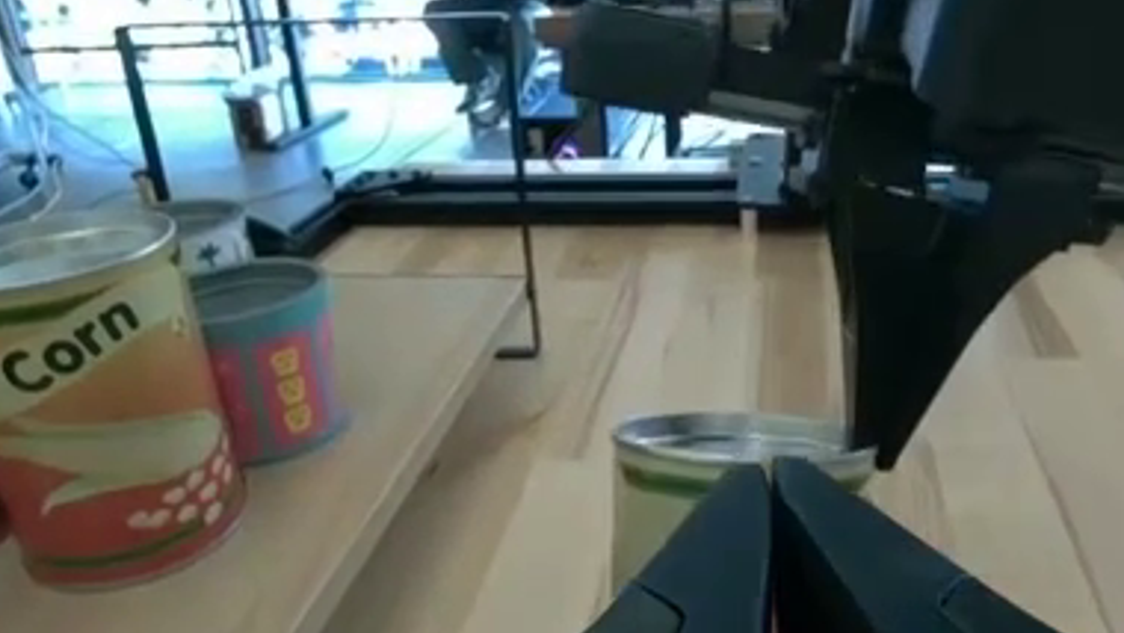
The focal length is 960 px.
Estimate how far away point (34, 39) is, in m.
3.598
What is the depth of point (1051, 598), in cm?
33.4
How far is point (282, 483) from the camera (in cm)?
34.0
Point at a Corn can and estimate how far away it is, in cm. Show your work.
Position in the image: (93, 397)
Endpoints: (33, 222), (141, 581)
Apparent span = √((141 - 33)² + (581 - 222)²) = 375 px
Actual span ≈ 11.3 cm
Depth = focal length × actual span / apparent span = 960 × 11.3 / 375 = 28.9 cm
